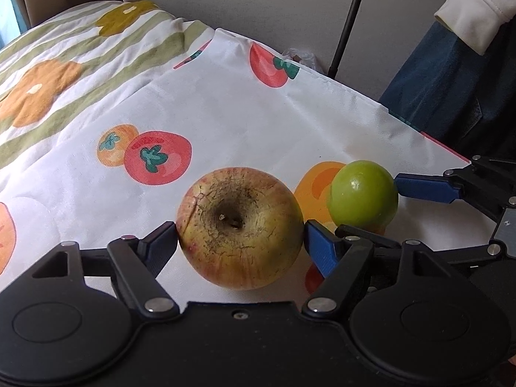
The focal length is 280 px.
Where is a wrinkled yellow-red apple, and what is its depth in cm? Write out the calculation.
Position in the image: (240, 219)
Endpoints: (177, 228), (302, 228)
Size in pixels = 302 - 177 = 125 px
True size: about 6.4 cm
Depth = focal length * true size / size in pixels = 280 * 6.4 / 125 = 14.3 cm
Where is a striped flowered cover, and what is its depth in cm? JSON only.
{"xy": [71, 67], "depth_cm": 62.2}
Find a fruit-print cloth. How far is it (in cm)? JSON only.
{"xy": [236, 106], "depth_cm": 27.2}
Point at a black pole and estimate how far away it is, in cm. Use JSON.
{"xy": [342, 44], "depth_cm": 49.1}
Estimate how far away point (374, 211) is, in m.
0.160
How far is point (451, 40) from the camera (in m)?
0.232
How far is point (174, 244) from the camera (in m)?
0.135
